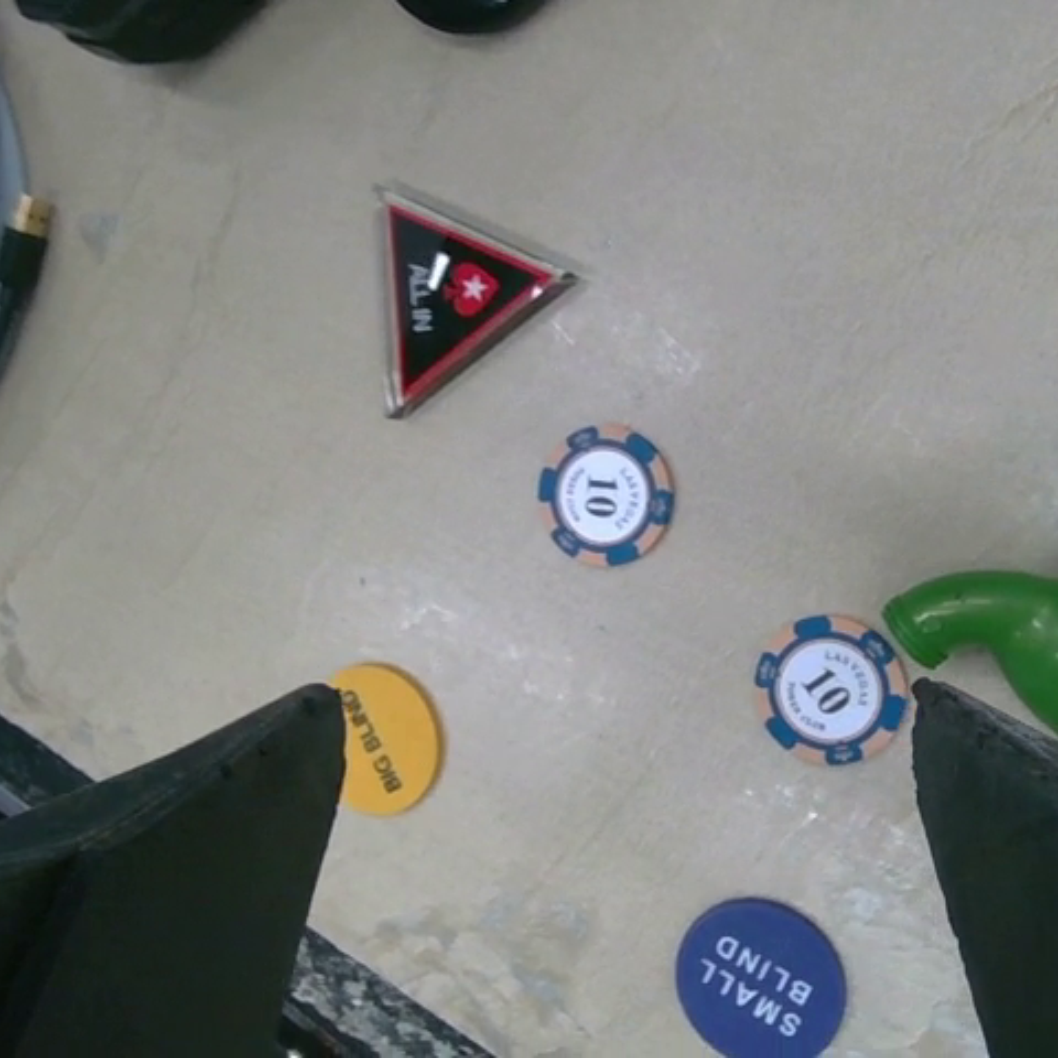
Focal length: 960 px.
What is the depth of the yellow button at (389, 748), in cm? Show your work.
True size ~ 4.6 cm
Opposite edges: (382, 667), (395, 812)
Size in pixels = sqrt((395 - 382)**2 + (812 - 667)**2) = 146 px
Distance = focal length * true size / size in pixels = 960 * 4.6 / 146 = 30.2 cm
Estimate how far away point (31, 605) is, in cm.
34.8
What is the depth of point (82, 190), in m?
0.33
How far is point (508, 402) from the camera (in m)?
0.28
